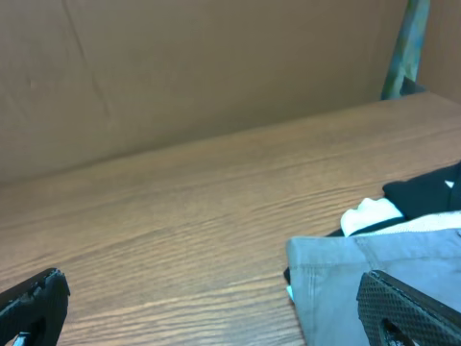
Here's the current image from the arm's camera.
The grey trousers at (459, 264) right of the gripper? Yes
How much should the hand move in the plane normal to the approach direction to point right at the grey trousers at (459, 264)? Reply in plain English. The gripper should go 233 mm right and 130 mm down.
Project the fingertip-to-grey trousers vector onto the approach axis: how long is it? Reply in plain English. About 159 mm.
